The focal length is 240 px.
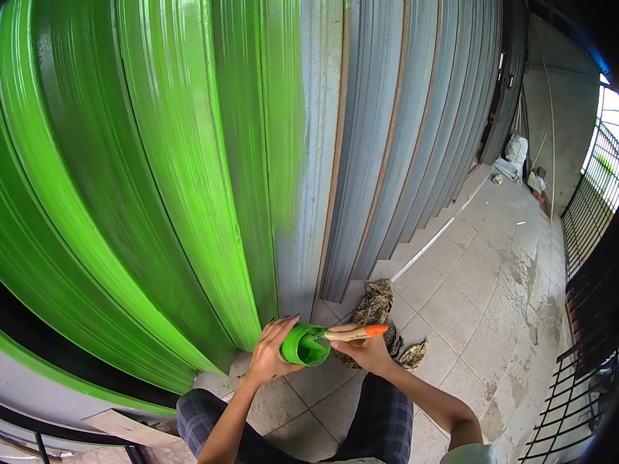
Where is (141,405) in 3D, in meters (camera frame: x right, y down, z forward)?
(-0.409, 0.438, 0.362)

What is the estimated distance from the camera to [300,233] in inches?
18.16

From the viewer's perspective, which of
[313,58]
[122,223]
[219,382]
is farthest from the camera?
[219,382]

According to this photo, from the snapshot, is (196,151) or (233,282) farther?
(233,282)

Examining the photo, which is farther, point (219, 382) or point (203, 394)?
point (219, 382)

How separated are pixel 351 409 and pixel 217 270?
65.0 centimetres

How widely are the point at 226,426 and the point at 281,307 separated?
1.221 ft

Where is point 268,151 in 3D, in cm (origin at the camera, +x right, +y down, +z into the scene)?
(-5.8, -11.9, 33.3)

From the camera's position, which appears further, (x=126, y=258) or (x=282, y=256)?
(x=282, y=256)

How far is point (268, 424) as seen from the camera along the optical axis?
561mm

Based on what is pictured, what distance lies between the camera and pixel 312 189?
394 mm

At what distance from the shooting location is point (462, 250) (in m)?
1.140

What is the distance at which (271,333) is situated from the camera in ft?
1.356

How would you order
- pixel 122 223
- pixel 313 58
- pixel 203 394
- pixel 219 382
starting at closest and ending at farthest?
pixel 122 223 < pixel 313 58 < pixel 203 394 < pixel 219 382

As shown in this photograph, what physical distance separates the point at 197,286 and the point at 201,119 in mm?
322

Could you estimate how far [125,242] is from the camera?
0.691 feet

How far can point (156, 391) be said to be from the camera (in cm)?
50.0

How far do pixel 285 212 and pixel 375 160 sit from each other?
21.5 cm

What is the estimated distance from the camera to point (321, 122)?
0.313 meters

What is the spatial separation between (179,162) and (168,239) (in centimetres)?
12.9

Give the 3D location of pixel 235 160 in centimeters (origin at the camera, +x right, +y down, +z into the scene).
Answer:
(-8.4, -8.3, 25.6)

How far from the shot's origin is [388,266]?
1.002 m

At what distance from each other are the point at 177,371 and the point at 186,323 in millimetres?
279
